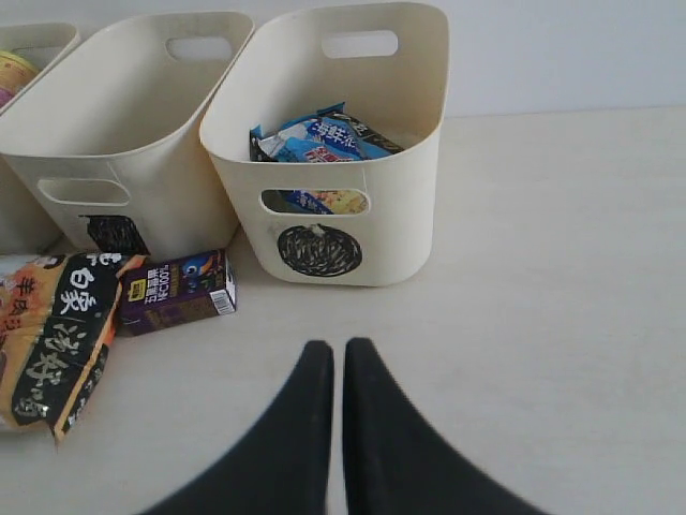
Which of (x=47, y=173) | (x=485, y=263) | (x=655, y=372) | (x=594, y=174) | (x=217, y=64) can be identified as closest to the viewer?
(x=655, y=372)

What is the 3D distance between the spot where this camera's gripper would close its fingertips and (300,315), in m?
0.321

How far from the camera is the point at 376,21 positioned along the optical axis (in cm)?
51.4

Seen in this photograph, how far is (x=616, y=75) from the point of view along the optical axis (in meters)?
0.558

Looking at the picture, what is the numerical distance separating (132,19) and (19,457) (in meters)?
0.426

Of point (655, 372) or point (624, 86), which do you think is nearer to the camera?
point (655, 372)

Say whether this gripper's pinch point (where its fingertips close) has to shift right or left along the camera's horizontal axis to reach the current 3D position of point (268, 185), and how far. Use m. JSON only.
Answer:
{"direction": "left", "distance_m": 0.050}

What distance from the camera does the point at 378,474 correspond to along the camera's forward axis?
0.220ft

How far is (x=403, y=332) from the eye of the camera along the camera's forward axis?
0.413 meters

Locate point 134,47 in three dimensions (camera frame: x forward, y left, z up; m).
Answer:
(0.573, 0.223, 0.201)

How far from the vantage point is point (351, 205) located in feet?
1.379

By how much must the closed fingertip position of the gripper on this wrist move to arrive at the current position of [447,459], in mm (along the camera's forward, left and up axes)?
(-48, -15, 1)

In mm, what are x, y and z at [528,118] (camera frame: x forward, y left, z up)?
(596, -211, 130)

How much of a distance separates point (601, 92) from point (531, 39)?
0.340ft

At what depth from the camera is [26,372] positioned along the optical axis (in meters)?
0.372

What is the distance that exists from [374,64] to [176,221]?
262mm

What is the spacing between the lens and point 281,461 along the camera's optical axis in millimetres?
70

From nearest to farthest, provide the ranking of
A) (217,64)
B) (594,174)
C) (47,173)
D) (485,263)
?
(47,173) < (485,263) < (594,174) < (217,64)

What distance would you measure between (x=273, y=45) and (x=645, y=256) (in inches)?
14.95

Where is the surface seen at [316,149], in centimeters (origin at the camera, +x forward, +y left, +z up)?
(46.7, 2.2, 7.5)

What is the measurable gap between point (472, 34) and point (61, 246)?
1.551ft

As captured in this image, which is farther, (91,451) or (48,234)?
(48,234)

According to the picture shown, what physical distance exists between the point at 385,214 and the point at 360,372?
28.1 centimetres

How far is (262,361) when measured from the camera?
412mm

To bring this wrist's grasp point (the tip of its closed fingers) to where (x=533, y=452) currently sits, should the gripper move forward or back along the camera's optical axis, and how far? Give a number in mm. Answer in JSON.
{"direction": "forward", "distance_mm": 215}

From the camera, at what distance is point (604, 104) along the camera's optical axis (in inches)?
22.96

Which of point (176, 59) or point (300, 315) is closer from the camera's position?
point (300, 315)
